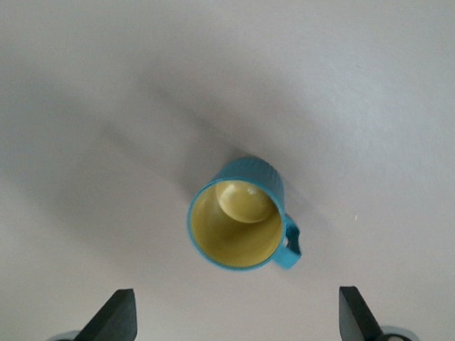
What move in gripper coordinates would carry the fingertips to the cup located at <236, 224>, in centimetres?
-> Left: 1.2 centimetres; down: 2.2 centimetres; forward: 19.2 centimetres
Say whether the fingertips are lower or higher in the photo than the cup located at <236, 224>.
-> Lower
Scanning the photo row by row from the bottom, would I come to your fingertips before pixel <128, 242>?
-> Yes
